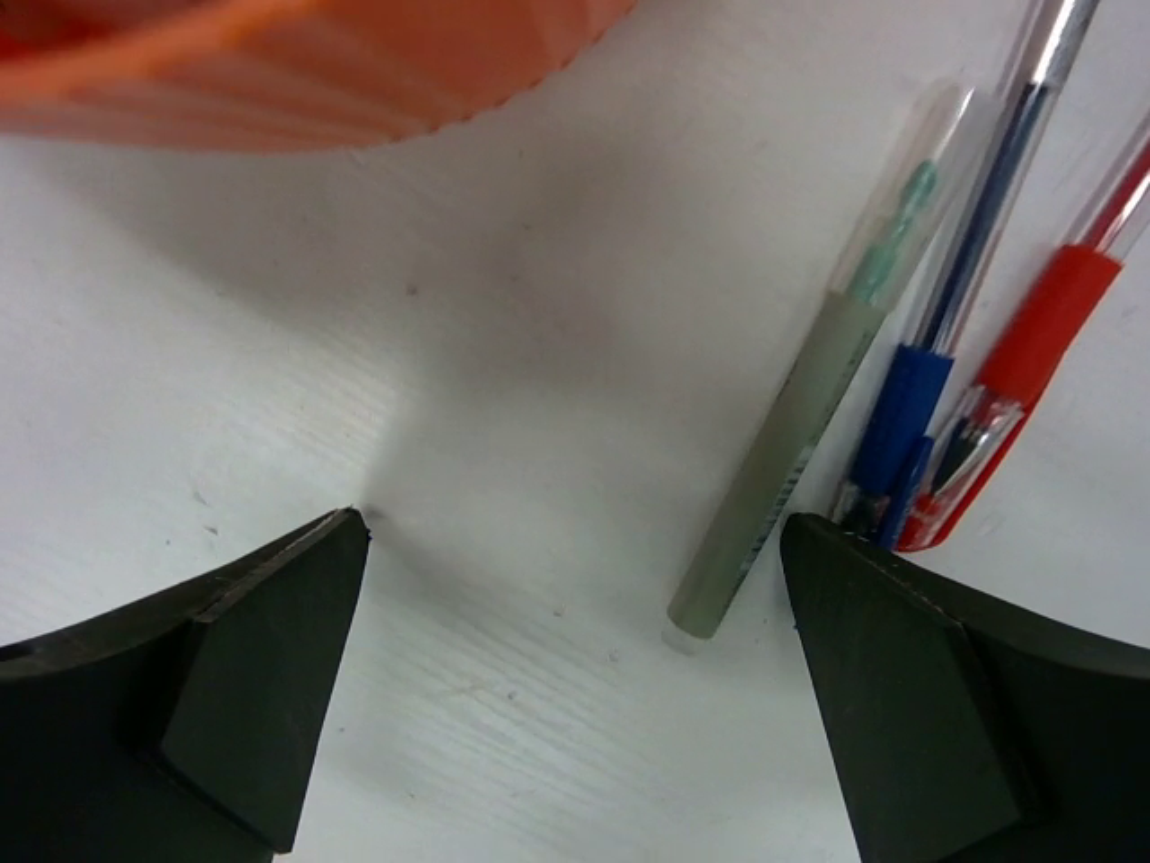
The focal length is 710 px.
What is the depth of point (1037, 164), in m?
0.13
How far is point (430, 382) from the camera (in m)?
0.14
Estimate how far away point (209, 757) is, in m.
0.09
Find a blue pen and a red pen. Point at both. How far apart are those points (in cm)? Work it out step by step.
Blue pen: at (888, 468), depth ~ 14.0 cm
Red pen: at (992, 414), depth ~ 13.8 cm
Offset in the image plane ~ 2.3 cm
Depth offset = 14.0 - 13.8 = 0.2 cm
Straight-line distance = sqrt(offset in the image plane**2 + depth offset**2) = sqrt(2.3**2 + 0.2**2) = 2.3 cm
